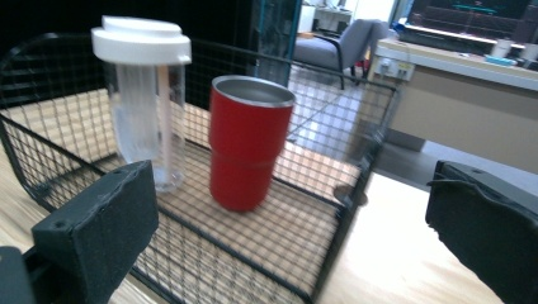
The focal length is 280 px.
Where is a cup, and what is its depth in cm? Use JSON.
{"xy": [249, 148], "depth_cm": 26.3}
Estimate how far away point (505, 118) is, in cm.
126.3
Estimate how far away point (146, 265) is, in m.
0.248
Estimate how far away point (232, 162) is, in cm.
27.4
